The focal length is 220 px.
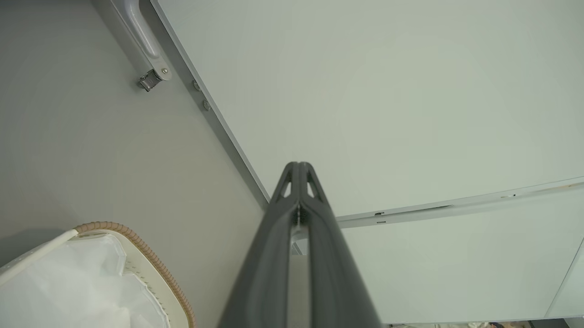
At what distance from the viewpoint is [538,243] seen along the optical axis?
78.7 cm

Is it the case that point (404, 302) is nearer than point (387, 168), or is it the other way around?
point (387, 168)

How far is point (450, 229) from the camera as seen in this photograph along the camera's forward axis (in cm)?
84.3

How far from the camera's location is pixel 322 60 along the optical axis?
1.915ft

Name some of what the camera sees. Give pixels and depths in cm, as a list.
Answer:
- basket [142, 248]: 34.5 cm

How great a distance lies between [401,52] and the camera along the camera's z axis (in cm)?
54.0

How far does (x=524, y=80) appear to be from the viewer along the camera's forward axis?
20.39 inches

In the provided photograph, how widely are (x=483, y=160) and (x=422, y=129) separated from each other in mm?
226

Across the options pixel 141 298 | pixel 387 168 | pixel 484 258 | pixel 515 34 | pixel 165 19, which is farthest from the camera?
pixel 484 258

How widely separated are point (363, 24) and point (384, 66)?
0.12 meters

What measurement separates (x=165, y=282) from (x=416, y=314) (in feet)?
4.60

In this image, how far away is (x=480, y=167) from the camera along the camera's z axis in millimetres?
685

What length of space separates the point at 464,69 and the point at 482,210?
532 millimetres

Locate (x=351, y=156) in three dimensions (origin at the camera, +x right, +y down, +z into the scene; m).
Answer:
(0.197, -0.001, 0.738)

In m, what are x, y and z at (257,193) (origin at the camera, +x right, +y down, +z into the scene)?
(-0.152, 0.161, 0.973)

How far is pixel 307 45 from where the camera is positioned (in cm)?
57.0

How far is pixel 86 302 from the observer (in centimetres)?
33.2

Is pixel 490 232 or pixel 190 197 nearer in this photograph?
pixel 190 197
